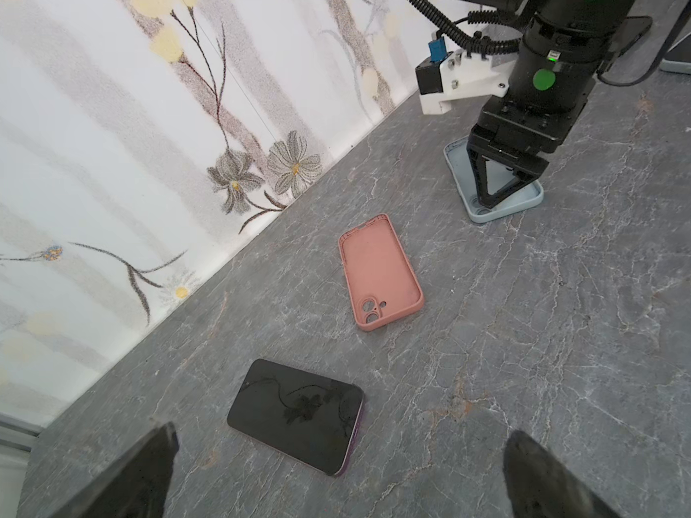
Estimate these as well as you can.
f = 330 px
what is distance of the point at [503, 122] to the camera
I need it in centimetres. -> Roughly 27.6 centimetres.
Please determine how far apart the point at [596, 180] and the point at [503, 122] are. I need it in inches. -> Roughly 5.4 inches.
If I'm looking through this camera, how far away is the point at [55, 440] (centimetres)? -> Roughly 48.6 centimetres.
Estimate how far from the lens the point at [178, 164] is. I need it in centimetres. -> Roughly 50.9 centimetres.
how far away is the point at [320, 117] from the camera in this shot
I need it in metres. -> Roughly 0.594 metres.
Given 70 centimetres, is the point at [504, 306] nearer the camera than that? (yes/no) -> Yes.
